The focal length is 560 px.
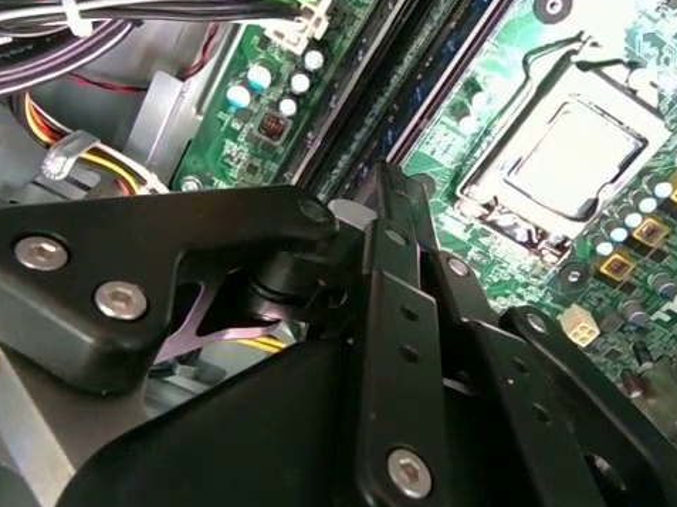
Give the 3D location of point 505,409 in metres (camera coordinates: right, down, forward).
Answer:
(0.024, 0.023, 0.082)

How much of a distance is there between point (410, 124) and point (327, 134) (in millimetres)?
27

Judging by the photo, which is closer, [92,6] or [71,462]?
[71,462]

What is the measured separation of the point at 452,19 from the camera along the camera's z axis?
0.166m

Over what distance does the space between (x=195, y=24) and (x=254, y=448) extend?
16.8 cm

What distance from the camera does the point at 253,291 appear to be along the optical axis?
4.34 inches

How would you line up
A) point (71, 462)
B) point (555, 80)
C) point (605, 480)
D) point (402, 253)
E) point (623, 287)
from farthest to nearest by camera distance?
point (623, 287) → point (555, 80) → point (402, 253) → point (605, 480) → point (71, 462)

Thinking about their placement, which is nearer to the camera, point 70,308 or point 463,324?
point 70,308

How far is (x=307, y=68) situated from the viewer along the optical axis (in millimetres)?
178

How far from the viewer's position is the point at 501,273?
0.228 metres

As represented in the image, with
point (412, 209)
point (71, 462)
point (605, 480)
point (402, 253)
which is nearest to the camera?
point (71, 462)

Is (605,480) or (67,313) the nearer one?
(67,313)

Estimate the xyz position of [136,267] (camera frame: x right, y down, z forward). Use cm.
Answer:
(-2.8, 0.2, 7.9)

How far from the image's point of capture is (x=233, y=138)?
0.663ft

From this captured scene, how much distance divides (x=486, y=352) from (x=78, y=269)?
2.50 inches

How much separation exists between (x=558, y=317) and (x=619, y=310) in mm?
25

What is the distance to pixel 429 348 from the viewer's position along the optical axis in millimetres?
86

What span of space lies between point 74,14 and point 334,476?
0.117 metres

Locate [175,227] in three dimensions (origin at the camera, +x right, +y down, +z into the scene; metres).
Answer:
(-0.026, -0.004, 0.090)

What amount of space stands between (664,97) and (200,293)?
0.171 m

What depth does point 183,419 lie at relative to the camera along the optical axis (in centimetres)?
6.6

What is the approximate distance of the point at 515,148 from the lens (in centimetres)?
19.4

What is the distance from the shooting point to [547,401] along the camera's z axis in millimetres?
87
